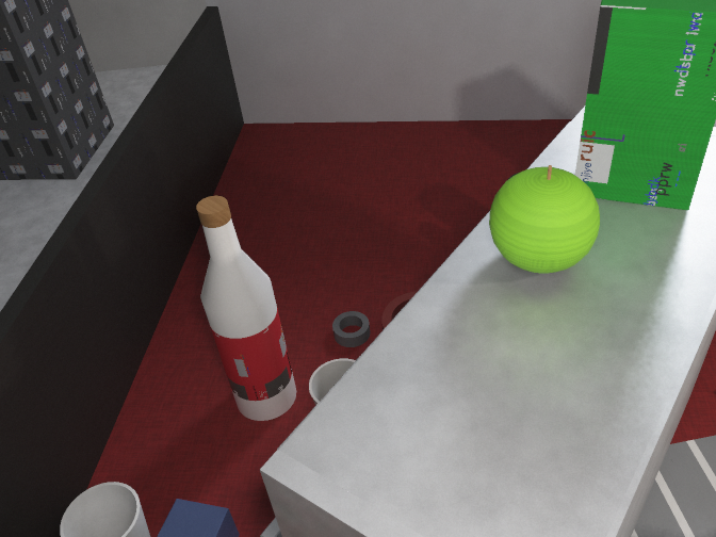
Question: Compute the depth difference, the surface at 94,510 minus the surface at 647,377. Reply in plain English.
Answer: In this image, the surface at 94,510 is behind the surface at 647,377 by roughly 30.0 centimetres.

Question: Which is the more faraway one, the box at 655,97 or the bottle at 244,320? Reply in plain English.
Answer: For the box at 655,97 versus the bottle at 244,320, the deeper object is the bottle.

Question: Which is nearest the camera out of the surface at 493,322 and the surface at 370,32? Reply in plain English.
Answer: When the surface at 493,322 and the surface at 370,32 are compared by distance to the camera, the closer is the surface at 493,322.

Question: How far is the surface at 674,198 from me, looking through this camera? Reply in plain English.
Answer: From the viewpoint of this photo, the surface at 674,198 is 52.1 centimetres away.

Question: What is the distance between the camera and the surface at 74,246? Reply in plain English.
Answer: From where the picture was taken, the surface at 74,246 is about 77.3 centimetres away.

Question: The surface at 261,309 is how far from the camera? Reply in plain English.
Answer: The range from the camera to the surface at 261,309 is 73.6 centimetres.

